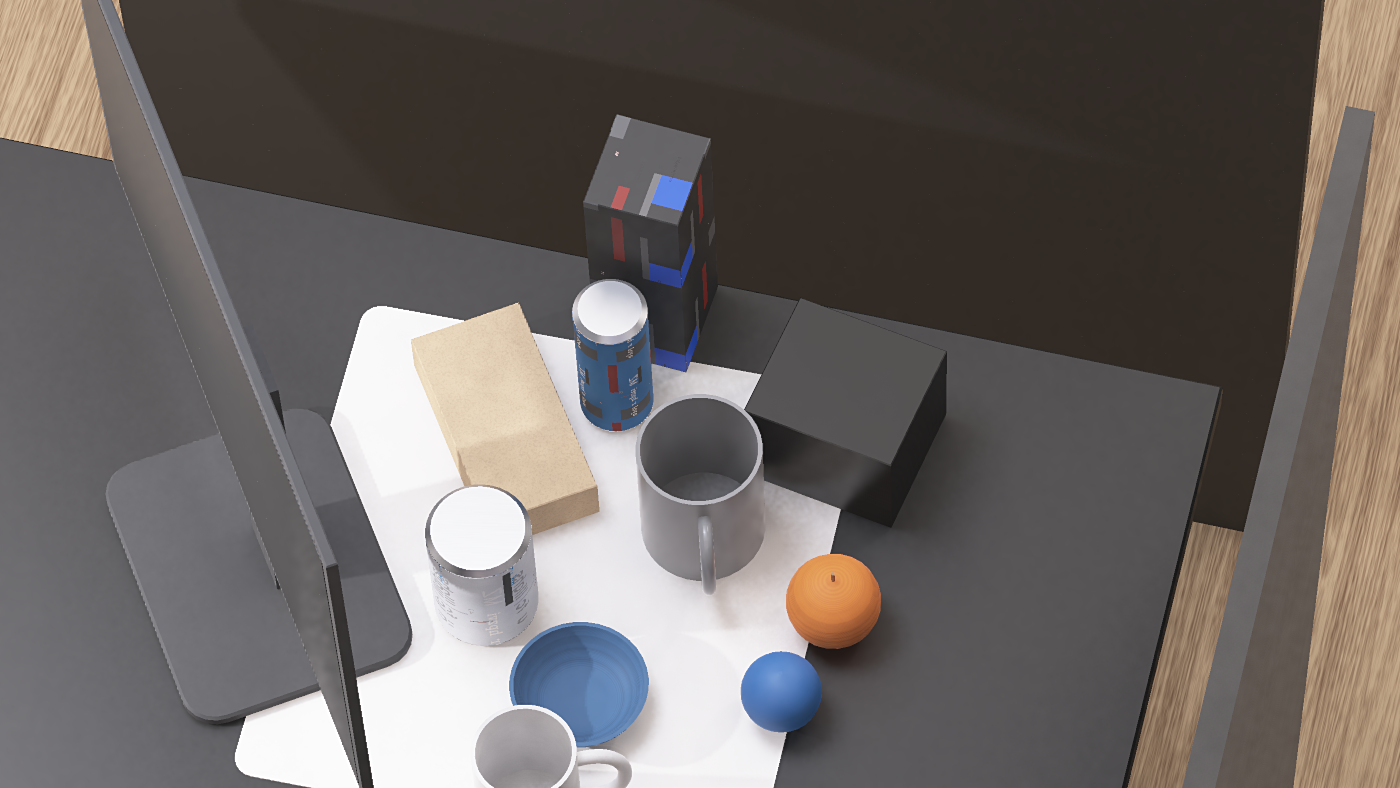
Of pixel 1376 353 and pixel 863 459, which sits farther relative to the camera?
pixel 1376 353

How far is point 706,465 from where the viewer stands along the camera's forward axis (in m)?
4.559

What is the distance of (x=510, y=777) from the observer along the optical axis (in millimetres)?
4452

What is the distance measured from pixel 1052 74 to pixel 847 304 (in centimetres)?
43.8

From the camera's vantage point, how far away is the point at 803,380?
4.502m

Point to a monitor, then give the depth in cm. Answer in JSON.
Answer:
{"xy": [240, 485], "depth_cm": 441.6}

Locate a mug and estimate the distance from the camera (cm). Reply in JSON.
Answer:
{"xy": [701, 488], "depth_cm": 456.2}

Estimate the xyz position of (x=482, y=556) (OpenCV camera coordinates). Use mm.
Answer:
(-150, 112, 4419)

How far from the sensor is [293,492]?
159.22 inches

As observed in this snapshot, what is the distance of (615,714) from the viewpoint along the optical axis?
14.674 ft

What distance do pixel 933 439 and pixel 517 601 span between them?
0.335 m

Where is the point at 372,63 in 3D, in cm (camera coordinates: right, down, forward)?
(-26.0, -26.2, 506.4)

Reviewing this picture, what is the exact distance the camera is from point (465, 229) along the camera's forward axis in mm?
5256

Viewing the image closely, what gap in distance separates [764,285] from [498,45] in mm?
355

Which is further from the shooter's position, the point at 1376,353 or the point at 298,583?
the point at 1376,353

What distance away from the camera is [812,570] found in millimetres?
4465

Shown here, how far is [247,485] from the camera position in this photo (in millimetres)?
4355

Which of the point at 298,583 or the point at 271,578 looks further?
the point at 271,578

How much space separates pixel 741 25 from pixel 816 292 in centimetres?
38.4
